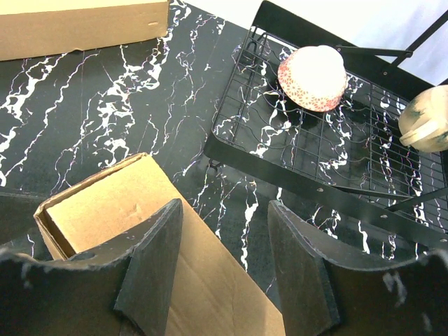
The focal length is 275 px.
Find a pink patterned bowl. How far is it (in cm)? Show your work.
Position in the image: (313, 77)
Opposite edges: (278, 78), (346, 78)
Size in pixels = 346 - 278 = 68 px
Real size: about 10.6 cm
Depth = focal length * real size / size in pixels = 275 * 10.6 / 68 = 42.9 cm
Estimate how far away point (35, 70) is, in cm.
35.7
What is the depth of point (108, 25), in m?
0.378
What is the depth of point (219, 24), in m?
0.495
